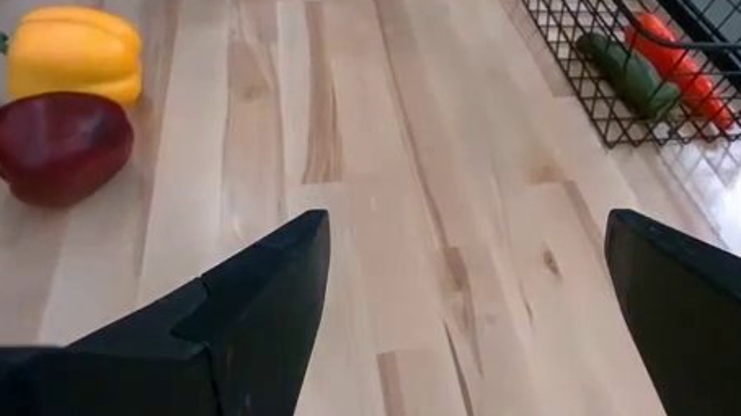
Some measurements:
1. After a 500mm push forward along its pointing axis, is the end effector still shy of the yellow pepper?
no
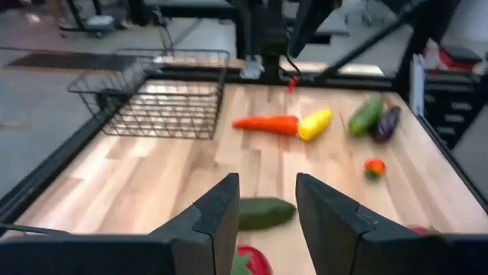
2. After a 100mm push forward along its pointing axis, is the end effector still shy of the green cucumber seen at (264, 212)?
yes
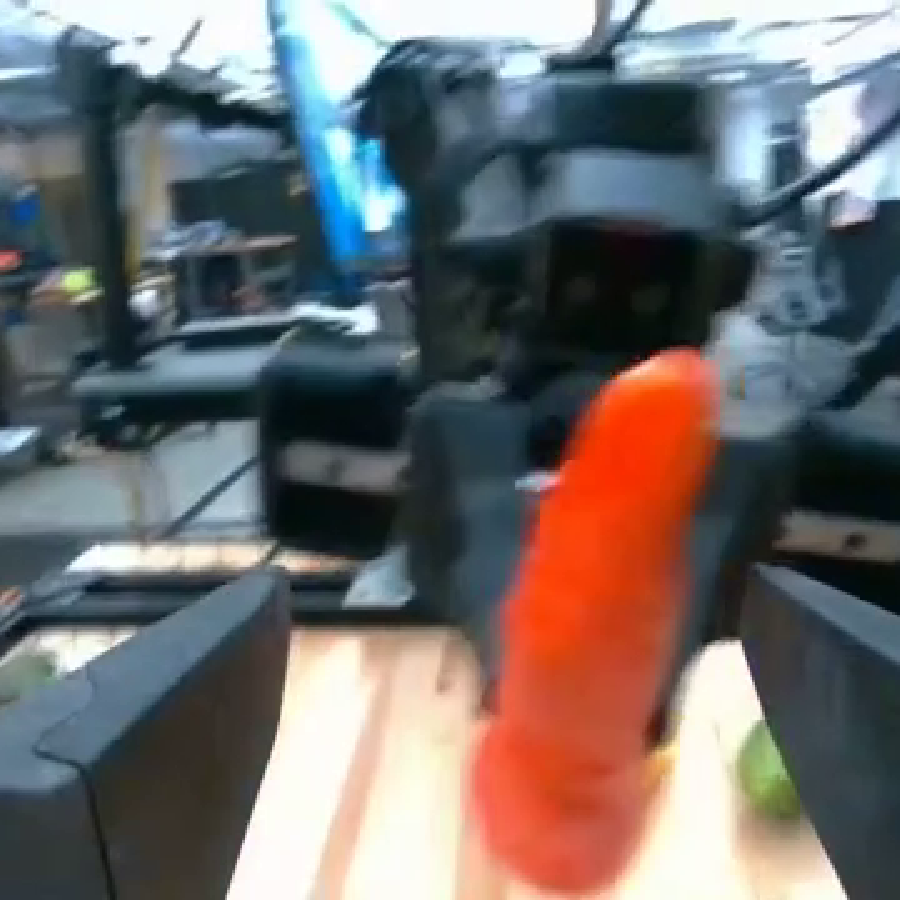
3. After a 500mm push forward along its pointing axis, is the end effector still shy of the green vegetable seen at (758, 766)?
no
